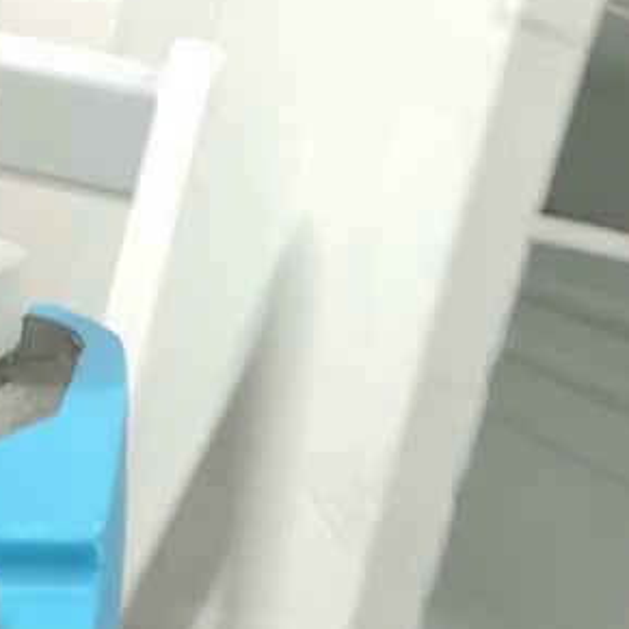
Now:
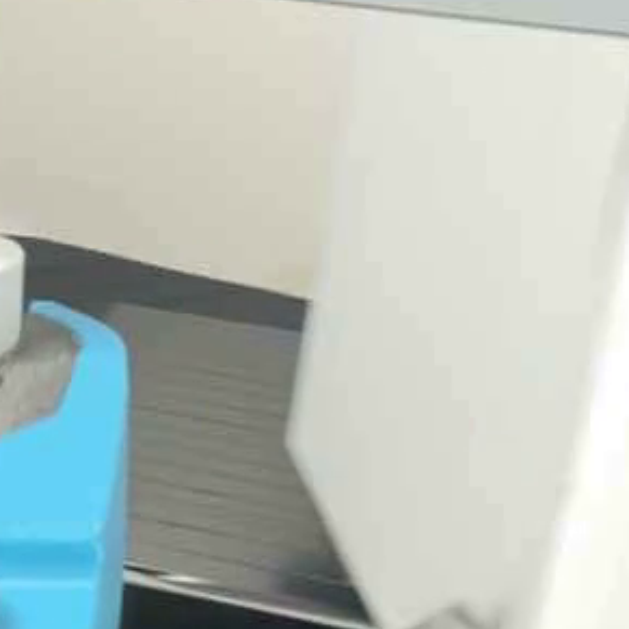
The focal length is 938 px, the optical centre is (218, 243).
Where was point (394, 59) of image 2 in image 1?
[87, 264]
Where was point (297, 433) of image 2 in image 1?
out of view
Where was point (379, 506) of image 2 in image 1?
hidden
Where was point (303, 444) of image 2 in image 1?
out of view
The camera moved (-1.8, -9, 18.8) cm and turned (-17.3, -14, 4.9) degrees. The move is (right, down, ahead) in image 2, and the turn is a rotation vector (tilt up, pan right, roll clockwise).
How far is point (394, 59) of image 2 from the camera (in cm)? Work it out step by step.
In image 1: (87, 264)
Lens distortion: small
Corrected for the turn = (87, 264) rotated by (17.3, 14, -4.9) degrees = (308, -25)
Shift in x = 308 − 394 = -86 px
Pixels from centre = 308 − 218 = 90 px
Depth = (focal length × move right − pixels from centre × move ahead) / shift = (938 × (-1.8) − 90 × 18.8) / (-86) = (-1688.4 − 1692) / (-86) = -3380.4 / (-86) = 39.3 cm
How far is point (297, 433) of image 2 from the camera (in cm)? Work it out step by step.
In image 1: out of view, so can't triangulate
Estimated depth ≈ 51.3 cm
